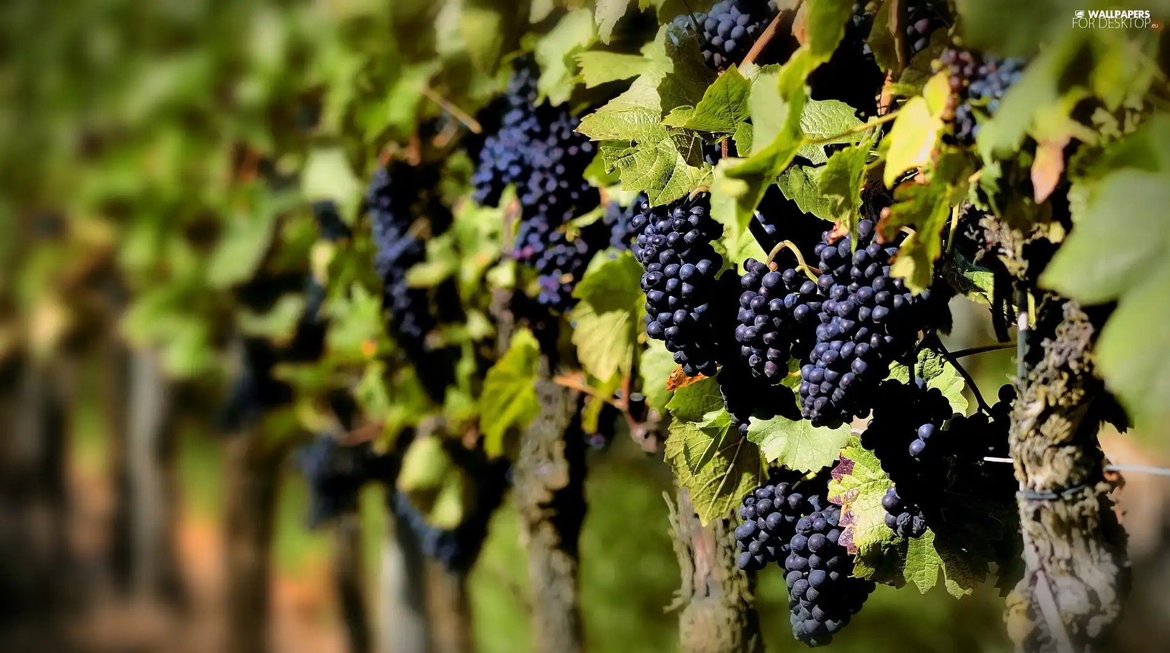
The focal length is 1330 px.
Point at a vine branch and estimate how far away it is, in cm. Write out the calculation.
Location: (962, 373)
Opposite edges: (933, 336), (990, 411)
Size in pixels = sqrt((990 - 933)**2 + (411 - 336)**2) = 94 px
Physical size ~ 6.2 cm
Depth = focal length * physical size / size in pixels = 1330 * 6.2 / 94 = 87.7 cm
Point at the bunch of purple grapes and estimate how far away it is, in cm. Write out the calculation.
Location: (542, 184)
Opposite edges: (516, 67), (570, 306)
Size in pixels = sqrt((570 - 516)**2 + (306 - 67)**2) = 245 px
Physical size ~ 22.3 cm
Depth = focal length * physical size / size in pixels = 1330 * 22.3 / 245 = 121.1 cm
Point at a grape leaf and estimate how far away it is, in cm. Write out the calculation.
Location: (765, 143)
Opposite edges: (725, 225), (803, 49)
Size in pixels = sqrt((803 - 725)**2 + (225 - 49)**2) = 193 px
Physical size ~ 11.5 cm
Depth = focal length * physical size / size in pixels = 1330 * 11.5 / 193 = 79.2 cm
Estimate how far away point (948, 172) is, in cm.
80.4
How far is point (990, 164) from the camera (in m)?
0.793
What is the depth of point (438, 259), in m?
1.485
